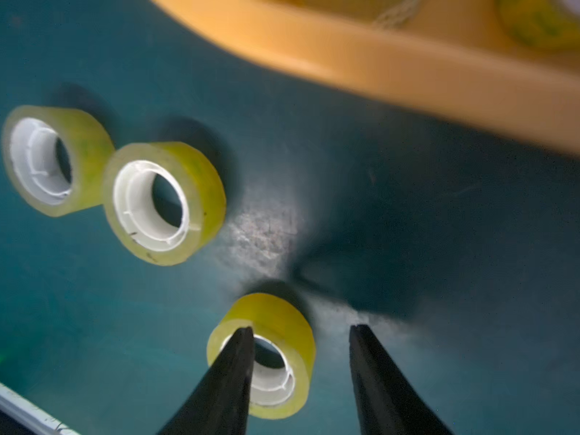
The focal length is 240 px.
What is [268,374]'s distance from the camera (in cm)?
12.2

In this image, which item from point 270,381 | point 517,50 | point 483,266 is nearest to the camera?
point 517,50

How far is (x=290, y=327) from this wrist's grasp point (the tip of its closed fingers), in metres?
0.012

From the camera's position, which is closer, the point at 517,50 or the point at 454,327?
the point at 517,50

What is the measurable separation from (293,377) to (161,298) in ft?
0.270

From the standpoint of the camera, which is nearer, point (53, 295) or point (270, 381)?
point (270, 381)

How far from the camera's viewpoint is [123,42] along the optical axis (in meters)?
0.106

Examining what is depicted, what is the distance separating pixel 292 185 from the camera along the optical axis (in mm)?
103

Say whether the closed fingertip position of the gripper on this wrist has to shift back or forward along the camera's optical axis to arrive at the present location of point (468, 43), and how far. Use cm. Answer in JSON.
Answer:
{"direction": "back", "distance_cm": 2.2}

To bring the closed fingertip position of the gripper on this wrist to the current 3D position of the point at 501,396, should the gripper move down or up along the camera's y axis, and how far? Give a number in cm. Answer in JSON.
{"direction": "down", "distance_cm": 2.3}

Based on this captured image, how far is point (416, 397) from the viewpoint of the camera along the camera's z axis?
62 millimetres

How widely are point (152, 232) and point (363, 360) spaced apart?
98mm

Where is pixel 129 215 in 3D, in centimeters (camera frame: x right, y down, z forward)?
(-7.0, -0.1, 10.8)

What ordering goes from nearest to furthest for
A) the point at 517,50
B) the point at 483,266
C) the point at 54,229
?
the point at 517,50
the point at 483,266
the point at 54,229

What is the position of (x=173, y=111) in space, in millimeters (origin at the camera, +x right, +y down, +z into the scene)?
(-51, -44, 108)

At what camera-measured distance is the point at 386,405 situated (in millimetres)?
62

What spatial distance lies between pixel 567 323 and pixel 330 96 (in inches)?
4.71

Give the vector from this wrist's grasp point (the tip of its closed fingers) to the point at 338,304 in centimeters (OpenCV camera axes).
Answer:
(2.0, -1.1, 1.5)

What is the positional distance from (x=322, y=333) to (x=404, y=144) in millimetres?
86

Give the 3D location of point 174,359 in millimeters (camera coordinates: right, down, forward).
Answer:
(-68, 78, 147)

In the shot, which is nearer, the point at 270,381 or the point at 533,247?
the point at 533,247

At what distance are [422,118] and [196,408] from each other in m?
0.106

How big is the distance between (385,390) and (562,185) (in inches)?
3.39

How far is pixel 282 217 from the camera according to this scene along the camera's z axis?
0.108 meters

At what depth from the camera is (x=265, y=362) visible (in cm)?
12.6

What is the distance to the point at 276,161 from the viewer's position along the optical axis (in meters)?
0.102

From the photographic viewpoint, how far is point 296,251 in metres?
0.110
